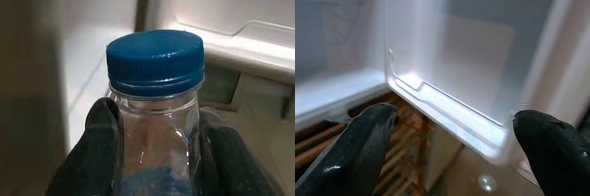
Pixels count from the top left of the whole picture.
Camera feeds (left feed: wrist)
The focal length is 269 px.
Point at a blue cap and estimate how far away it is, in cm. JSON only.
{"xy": [155, 62], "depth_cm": 7.2}
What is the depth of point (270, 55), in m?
0.418
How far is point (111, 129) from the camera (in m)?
0.078
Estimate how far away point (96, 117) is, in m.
0.084
